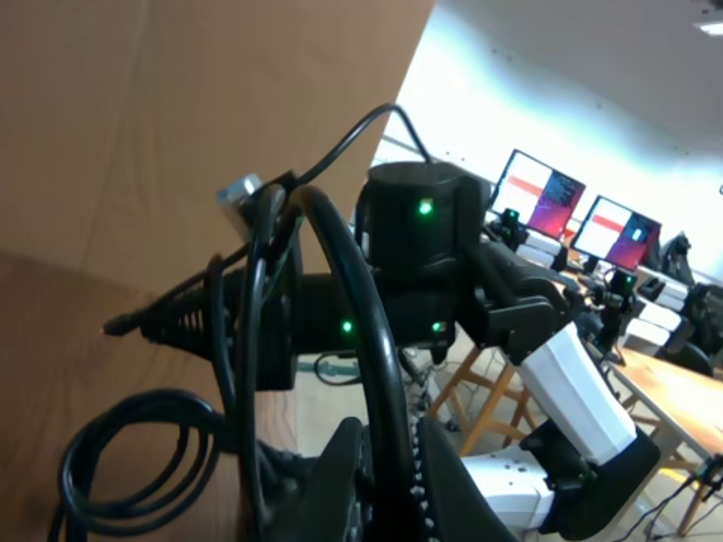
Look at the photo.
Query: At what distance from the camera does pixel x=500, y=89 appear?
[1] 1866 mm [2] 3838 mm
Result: 2
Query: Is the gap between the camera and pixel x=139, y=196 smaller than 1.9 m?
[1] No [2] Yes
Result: 2
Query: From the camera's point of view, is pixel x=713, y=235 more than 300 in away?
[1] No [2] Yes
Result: 1
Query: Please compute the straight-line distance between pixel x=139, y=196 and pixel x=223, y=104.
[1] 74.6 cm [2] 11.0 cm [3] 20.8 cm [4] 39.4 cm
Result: 3
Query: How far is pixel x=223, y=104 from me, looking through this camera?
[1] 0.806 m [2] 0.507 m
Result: 1
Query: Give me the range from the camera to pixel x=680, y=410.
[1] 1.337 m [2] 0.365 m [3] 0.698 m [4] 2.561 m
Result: 1
